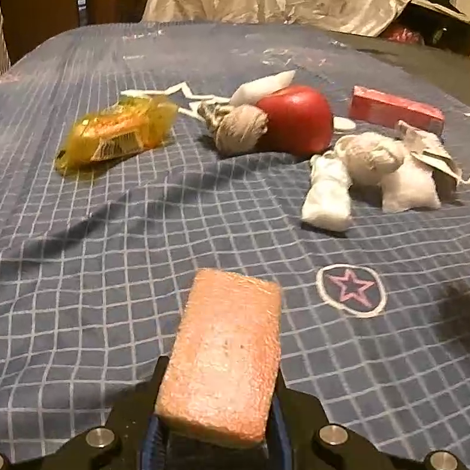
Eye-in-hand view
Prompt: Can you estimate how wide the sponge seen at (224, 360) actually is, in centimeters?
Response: roughly 3.0 centimeters

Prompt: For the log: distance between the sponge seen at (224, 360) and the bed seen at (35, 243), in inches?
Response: My estimate is 6.3 inches.

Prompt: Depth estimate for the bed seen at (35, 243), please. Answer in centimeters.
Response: It's roughly 20.3 centimeters from the lens.

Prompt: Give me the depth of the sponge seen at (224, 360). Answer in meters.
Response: 0.098 meters.

